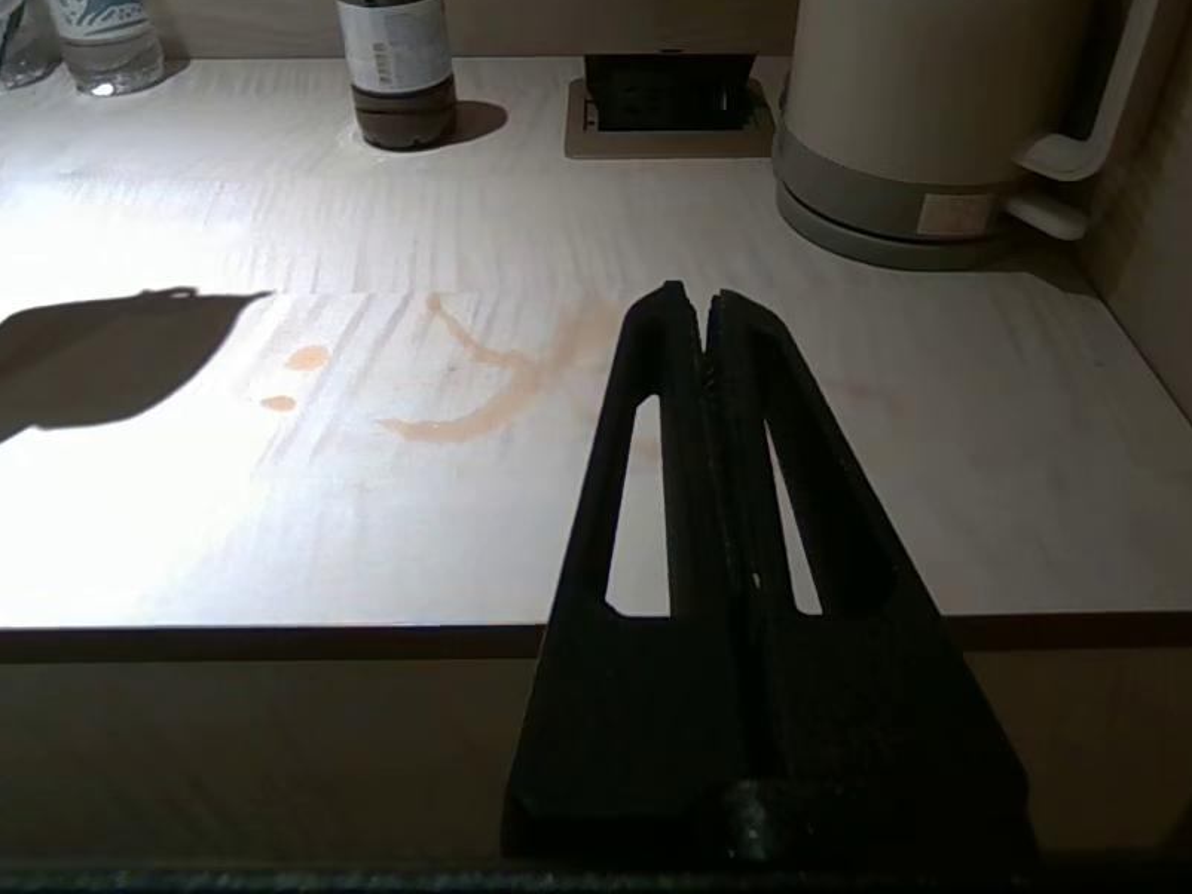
Operator: Does the white tag at (396, 34) fit in 14 cm of space side to side?
Robot: Yes
Operator: Quick check: how far is the kettle at (944, 15) from the white tag at (396, 34)?
Robot: 30.9 cm
